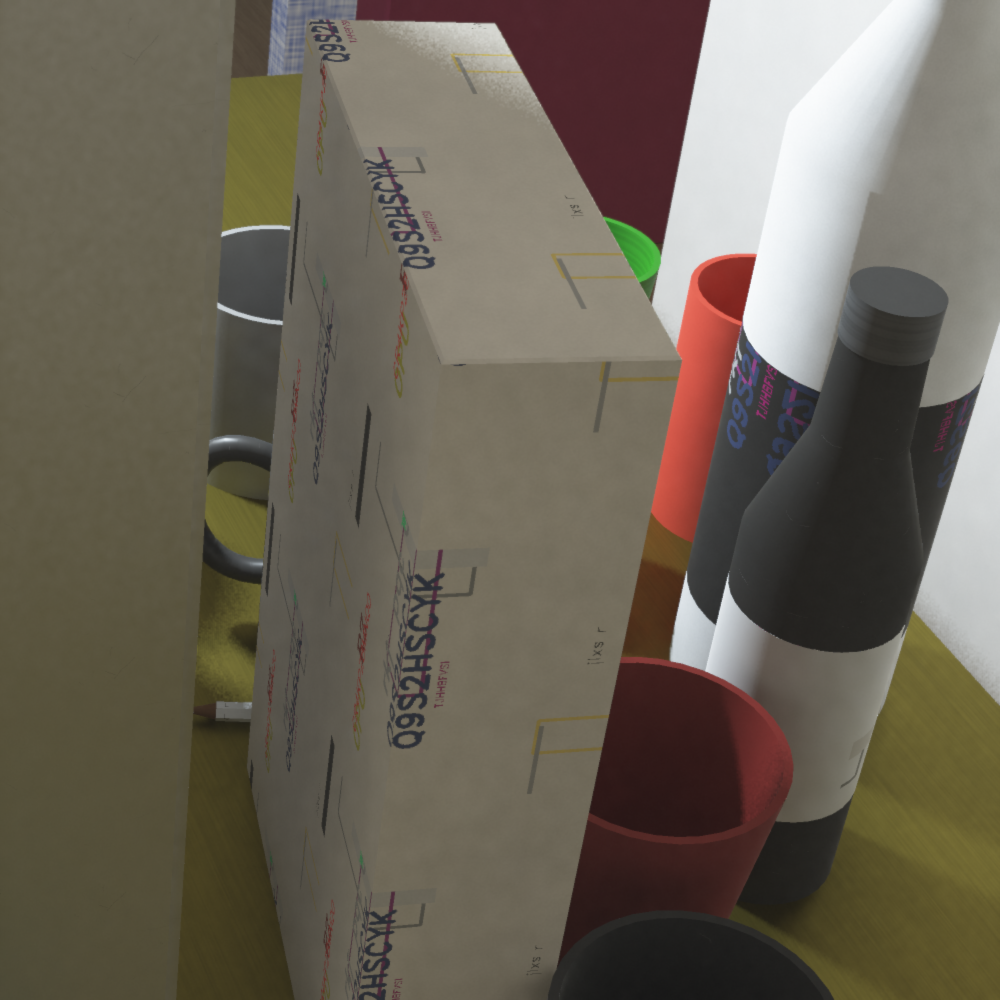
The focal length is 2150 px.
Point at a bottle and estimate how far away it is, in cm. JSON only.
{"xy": [833, 571], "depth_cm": 67.3}
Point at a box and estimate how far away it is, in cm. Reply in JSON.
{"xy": [443, 520], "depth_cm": 49.6}
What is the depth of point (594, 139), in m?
2.989
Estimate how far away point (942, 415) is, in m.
0.748
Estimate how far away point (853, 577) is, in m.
0.674
